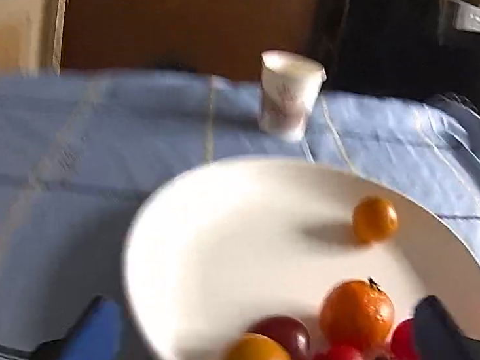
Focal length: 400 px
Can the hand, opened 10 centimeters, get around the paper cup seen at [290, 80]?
Yes
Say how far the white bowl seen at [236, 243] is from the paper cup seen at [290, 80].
About 20.7 centimeters
